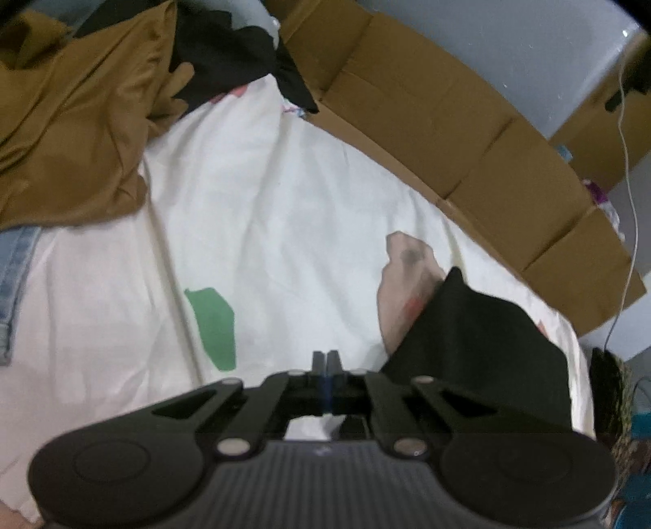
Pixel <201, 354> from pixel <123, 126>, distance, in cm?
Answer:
17.7
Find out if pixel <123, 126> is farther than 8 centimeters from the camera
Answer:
Yes
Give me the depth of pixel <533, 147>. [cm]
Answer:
36.6
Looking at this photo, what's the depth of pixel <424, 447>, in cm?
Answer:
5.9
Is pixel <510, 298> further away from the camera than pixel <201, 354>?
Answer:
Yes
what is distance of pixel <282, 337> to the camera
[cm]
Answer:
20.2
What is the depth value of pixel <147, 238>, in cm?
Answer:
18.1
